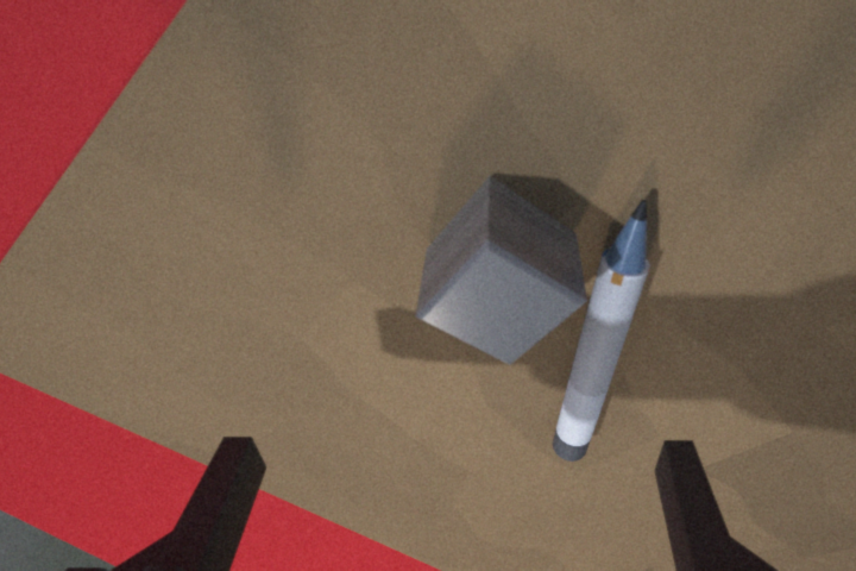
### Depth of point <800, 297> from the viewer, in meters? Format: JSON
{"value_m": 0.161}

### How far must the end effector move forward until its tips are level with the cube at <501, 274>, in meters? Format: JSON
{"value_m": 0.018}

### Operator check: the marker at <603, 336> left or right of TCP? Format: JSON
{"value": "right"}

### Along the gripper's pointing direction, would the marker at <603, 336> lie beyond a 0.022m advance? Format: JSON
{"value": true}

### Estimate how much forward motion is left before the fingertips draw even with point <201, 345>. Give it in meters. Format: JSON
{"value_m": 0.046}

